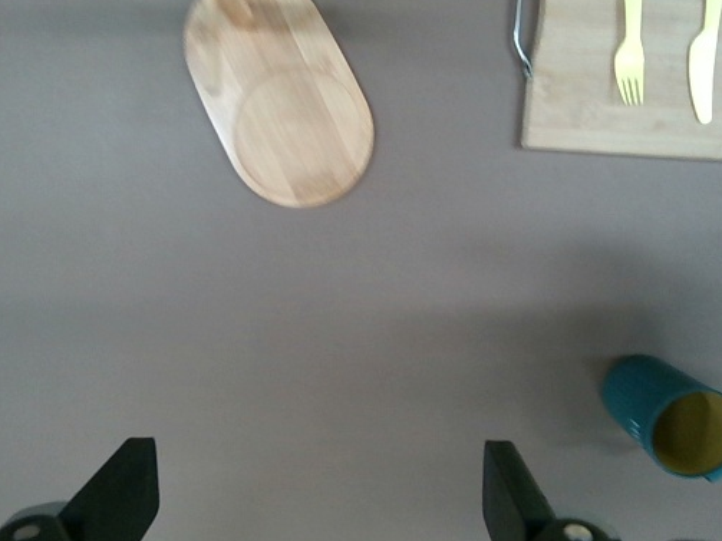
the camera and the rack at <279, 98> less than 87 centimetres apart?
yes

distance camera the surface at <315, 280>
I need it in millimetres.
Around 549 millimetres.

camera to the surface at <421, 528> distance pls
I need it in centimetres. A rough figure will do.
About 59 centimetres from the camera.

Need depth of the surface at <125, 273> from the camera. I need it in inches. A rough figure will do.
Looks like 21 inches.

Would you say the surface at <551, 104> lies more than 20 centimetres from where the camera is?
yes

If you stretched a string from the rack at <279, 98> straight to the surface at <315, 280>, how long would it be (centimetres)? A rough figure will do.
Looks like 18 centimetres.

